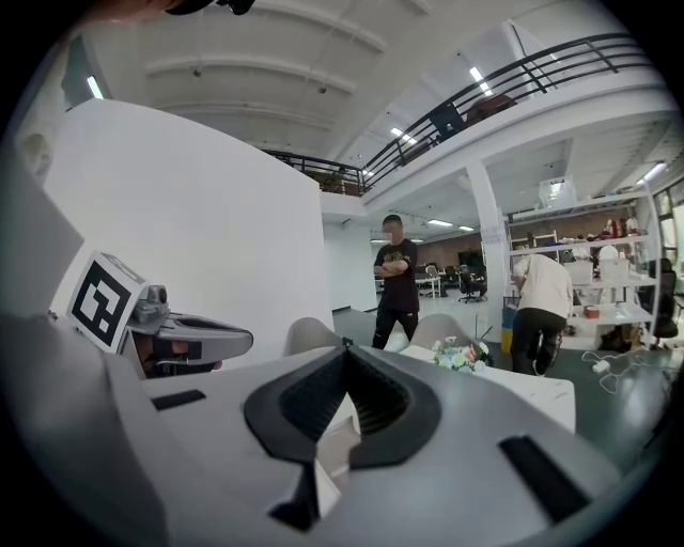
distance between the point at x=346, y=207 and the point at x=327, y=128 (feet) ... 11.8
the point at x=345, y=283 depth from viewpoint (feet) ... 15.3
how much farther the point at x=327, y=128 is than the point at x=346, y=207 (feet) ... 3.3
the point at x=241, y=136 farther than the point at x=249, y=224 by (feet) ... 9.1
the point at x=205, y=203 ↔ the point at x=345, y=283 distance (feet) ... 13.1
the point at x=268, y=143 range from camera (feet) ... 15.1
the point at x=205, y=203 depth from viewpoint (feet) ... 3.0
